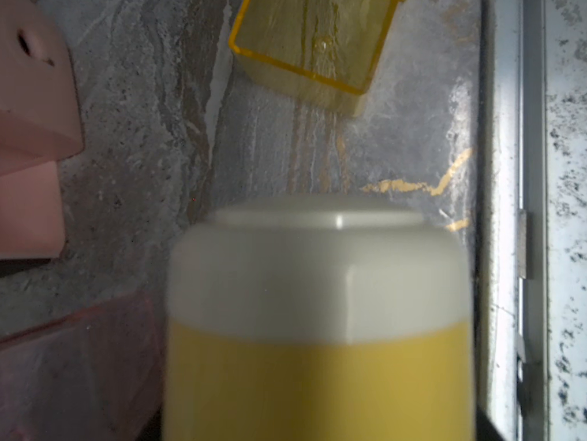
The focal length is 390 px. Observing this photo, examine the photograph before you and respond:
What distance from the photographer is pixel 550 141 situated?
124 mm

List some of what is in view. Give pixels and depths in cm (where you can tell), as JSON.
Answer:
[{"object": "white cap", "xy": [318, 282]}, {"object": "yellow tray", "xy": [316, 31], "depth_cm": 13.2}, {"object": "aluminium rail", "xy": [585, 187], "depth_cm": 12.3}, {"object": "translucent pink tray", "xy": [45, 398]}]

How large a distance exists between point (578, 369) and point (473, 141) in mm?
73

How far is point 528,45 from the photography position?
0.413 ft

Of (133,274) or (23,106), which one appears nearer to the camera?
(23,106)

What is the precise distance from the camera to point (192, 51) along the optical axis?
0.14m

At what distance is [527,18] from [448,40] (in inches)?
1.20

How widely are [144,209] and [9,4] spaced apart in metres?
0.07

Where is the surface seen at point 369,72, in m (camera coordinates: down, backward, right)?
(-0.049, -0.130, 0.027)

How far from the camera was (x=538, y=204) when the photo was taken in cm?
12.4

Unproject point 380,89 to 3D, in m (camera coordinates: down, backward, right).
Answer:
(-0.043, -0.130, 0.031)

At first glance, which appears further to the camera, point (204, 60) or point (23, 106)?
point (204, 60)

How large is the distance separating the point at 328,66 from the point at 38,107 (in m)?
0.09

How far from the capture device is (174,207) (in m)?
0.13

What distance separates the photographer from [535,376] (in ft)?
0.40

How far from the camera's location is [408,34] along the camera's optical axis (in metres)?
0.13

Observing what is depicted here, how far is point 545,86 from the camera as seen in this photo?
0.12 meters
